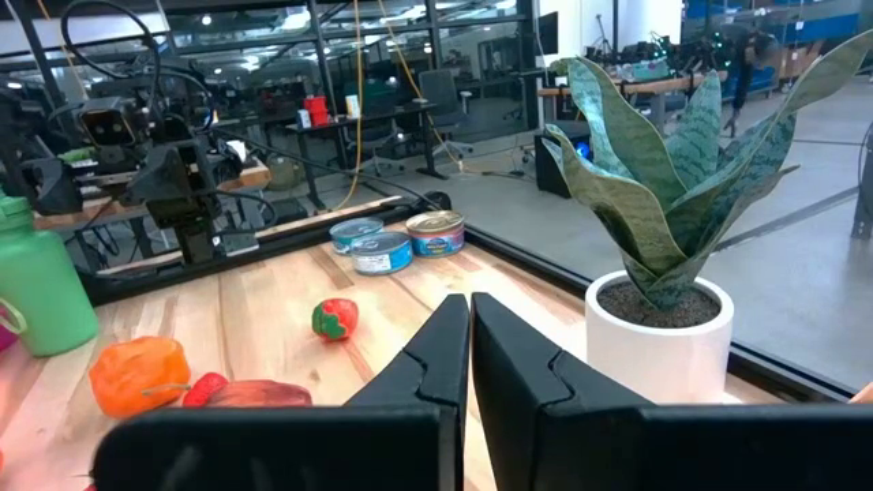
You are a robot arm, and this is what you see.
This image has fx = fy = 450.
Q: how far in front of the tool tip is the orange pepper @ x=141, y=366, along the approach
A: 21.4 centimetres
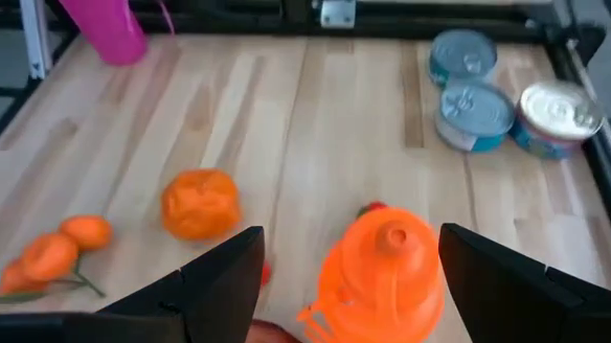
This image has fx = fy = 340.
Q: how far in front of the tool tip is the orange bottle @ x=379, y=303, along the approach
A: 2.6 centimetres
